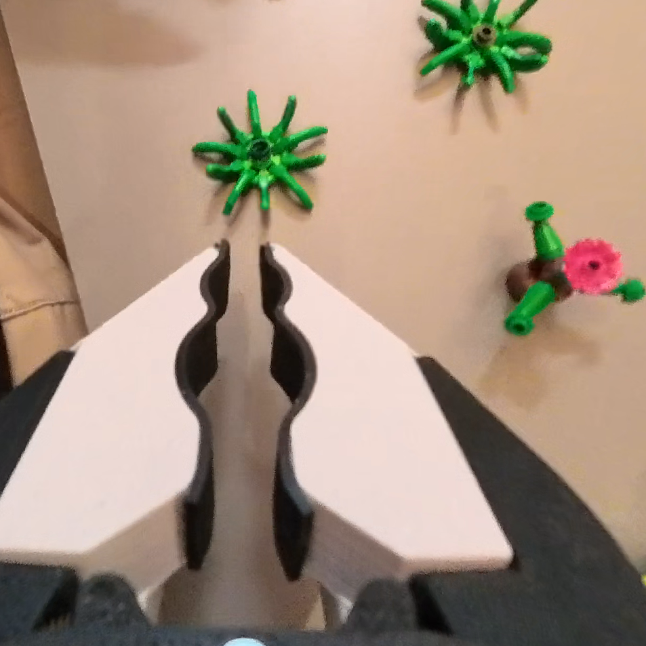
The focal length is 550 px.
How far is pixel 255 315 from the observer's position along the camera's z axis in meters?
0.18

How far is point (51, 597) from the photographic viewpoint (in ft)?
0.19

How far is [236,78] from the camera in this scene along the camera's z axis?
18.7 cm

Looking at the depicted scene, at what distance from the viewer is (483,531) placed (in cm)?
7.1

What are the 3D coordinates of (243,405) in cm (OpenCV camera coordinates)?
(-2.9, 2.7, 18.1)

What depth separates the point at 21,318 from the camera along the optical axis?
19.7 cm

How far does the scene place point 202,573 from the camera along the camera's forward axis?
17.7 cm

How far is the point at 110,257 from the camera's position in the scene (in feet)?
0.59

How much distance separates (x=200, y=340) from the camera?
3.87 inches

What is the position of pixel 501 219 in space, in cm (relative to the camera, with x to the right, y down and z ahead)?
(5.7, -3.5, 19.2)

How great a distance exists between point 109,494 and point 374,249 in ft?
0.45

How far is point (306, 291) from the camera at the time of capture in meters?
0.11

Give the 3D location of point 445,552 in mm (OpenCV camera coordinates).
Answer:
(13, 27, 68)
